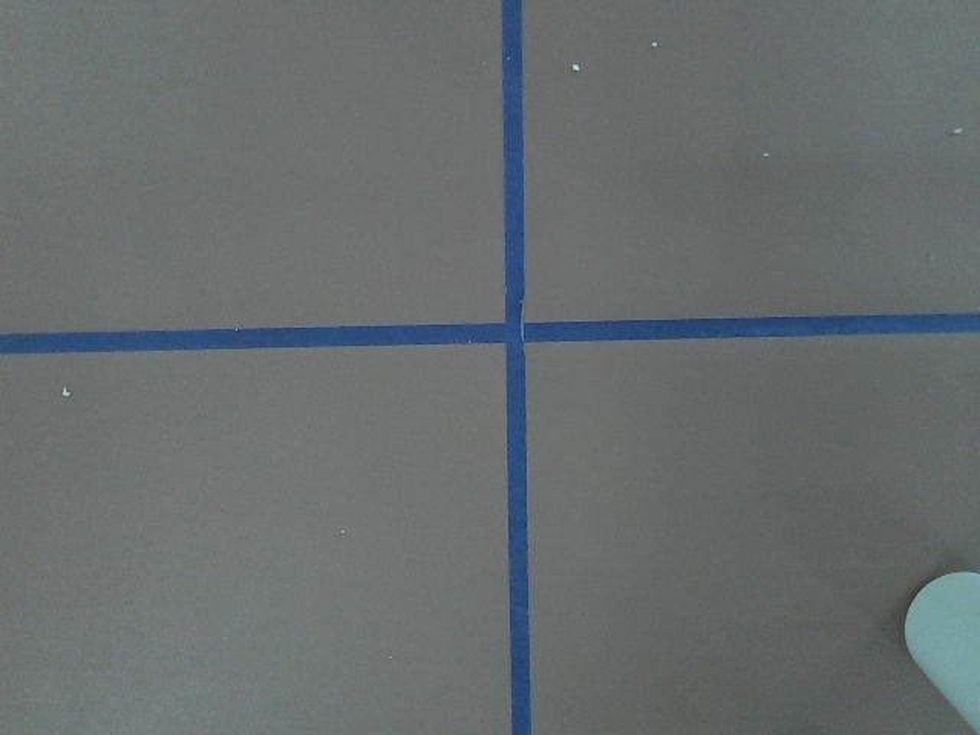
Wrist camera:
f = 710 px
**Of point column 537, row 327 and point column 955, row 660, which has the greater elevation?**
point column 955, row 660

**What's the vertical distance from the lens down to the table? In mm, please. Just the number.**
363

